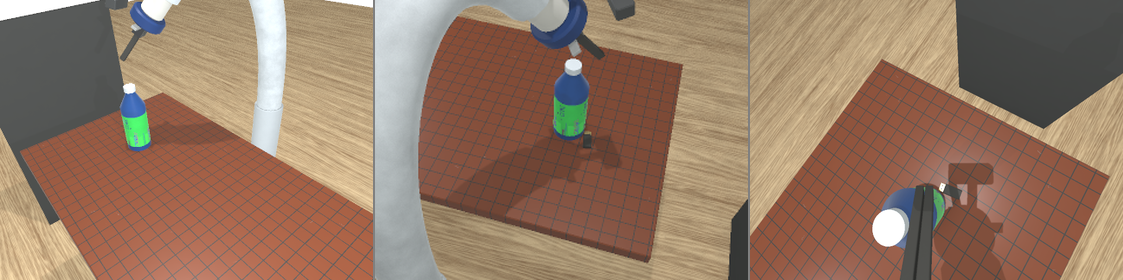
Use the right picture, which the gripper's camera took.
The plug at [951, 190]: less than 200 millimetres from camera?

No.

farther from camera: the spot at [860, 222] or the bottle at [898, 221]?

The spot at [860, 222].

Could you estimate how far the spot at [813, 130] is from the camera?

That's 119.3 centimetres.

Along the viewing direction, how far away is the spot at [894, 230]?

I'd estimate 16.0 centimetres.

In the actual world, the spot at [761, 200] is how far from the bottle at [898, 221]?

145.4 centimetres

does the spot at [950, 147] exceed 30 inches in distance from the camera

No.

